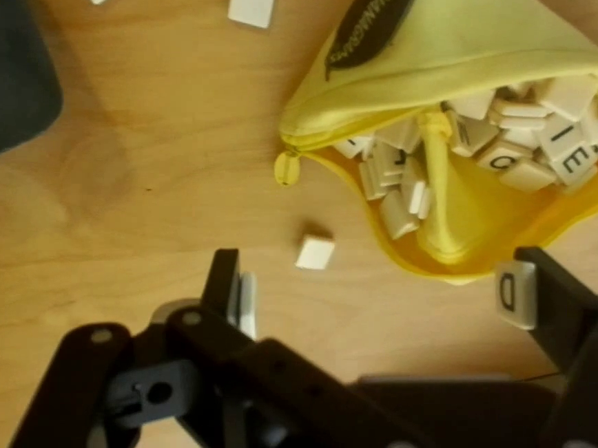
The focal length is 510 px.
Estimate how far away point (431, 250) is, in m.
0.23
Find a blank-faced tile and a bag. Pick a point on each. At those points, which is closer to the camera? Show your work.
Blank-faced tile: at (526, 177), depth ≈ 23.8 cm
Bag: at (444, 36), depth ≈ 18.0 cm
Comparison: 18.0 < 23.8
Answer: bag
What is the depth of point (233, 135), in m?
0.26
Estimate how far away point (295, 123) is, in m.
0.22
